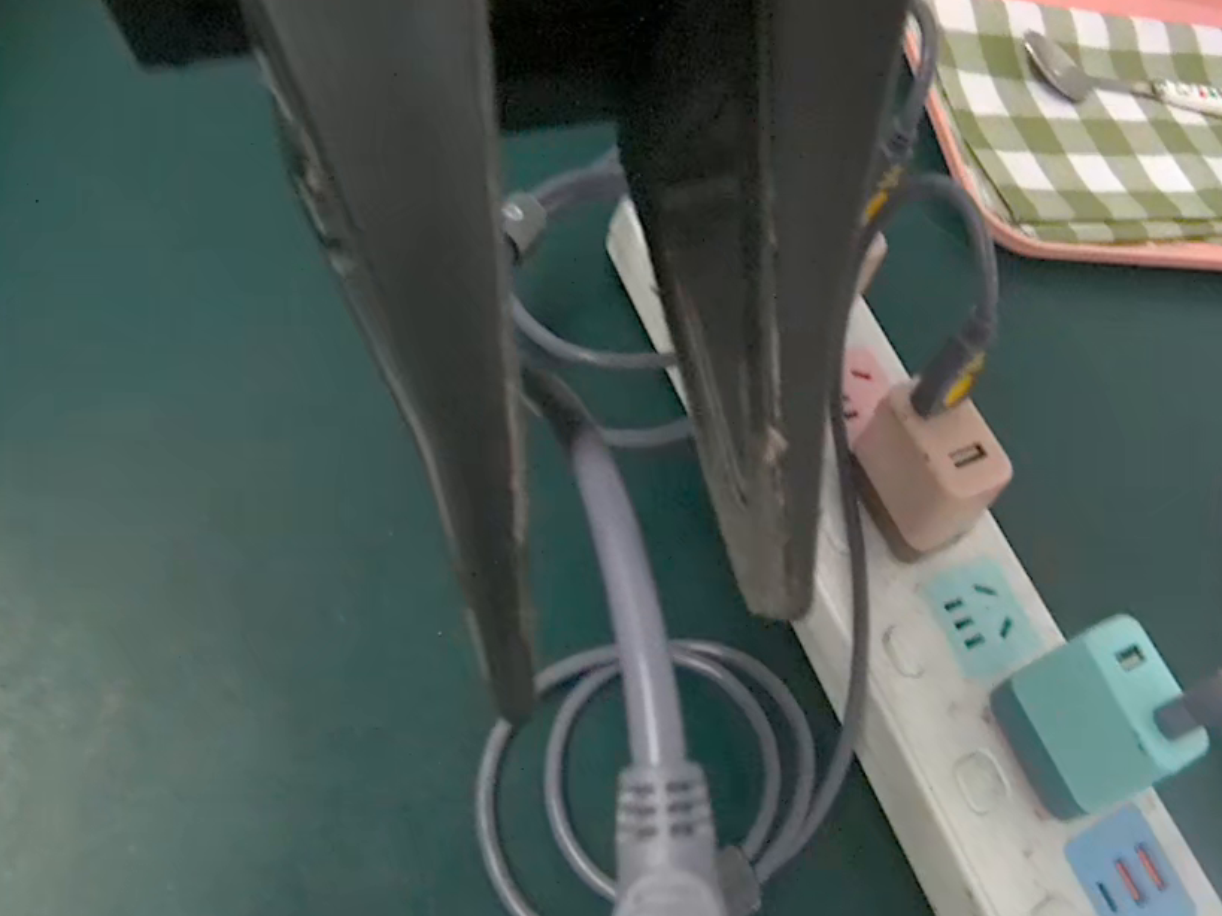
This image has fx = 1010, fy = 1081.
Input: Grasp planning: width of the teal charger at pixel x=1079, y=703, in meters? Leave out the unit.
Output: 0.048
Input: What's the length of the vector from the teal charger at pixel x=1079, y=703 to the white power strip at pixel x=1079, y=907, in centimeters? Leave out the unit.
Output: 6.1
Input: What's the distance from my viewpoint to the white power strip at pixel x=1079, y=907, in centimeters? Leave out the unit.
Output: 29.9
